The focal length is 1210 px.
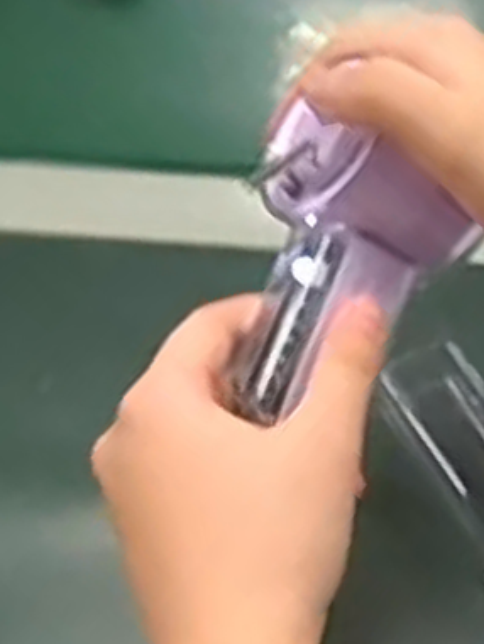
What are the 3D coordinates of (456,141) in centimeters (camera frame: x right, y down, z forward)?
(6.0, -5.1, 33.1)

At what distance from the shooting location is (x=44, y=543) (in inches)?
19.00

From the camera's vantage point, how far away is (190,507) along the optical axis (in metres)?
0.333

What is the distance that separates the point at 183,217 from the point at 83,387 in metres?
0.103

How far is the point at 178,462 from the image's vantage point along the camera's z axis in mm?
340

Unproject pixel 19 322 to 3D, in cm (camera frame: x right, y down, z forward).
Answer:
(-10.2, -0.1, 57.4)

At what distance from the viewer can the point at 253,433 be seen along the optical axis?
13.46 inches

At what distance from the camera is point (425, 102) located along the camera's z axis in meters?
0.331

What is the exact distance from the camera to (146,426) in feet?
1.134

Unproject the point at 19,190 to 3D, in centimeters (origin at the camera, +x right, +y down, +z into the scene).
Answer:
(-11.2, -6.8, 63.0)

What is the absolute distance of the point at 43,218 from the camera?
0.614m

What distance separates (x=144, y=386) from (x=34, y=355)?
0.696ft

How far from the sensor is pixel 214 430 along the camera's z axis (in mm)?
343

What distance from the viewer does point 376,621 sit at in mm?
469
